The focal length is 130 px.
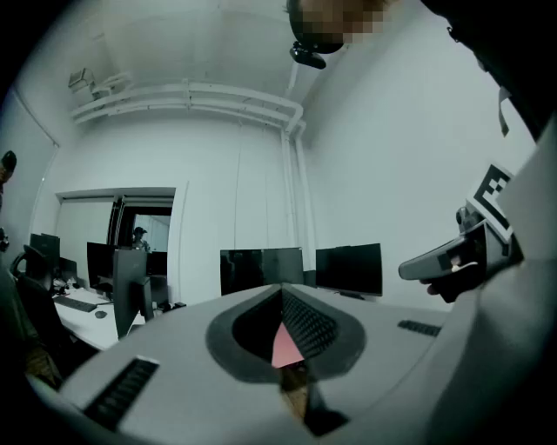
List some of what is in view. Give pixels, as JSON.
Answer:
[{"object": "mat", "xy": [285, 346]}]

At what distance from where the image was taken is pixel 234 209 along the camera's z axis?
116.3 centimetres

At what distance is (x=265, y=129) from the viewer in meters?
1.555

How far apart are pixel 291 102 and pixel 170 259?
201.3cm

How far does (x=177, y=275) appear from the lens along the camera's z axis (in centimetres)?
85.0

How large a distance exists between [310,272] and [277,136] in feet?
5.689

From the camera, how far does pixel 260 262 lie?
35.97 inches

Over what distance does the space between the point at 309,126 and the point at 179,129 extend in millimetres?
1852

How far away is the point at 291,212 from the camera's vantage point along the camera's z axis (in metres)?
1.275

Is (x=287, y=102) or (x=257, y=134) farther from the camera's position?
(x=257, y=134)

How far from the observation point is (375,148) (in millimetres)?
888

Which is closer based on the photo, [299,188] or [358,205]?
[358,205]

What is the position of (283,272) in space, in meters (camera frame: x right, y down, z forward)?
(0.026, 0.380, 0.945)

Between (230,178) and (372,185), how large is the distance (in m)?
1.298

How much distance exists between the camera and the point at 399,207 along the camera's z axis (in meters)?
0.739

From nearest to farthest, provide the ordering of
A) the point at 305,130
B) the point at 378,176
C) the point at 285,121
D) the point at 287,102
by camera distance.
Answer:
the point at 378,176 < the point at 287,102 < the point at 285,121 < the point at 305,130

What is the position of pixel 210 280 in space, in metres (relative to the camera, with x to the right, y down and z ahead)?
(-0.570, 0.479, 0.947)

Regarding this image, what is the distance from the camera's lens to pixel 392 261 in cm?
74.6
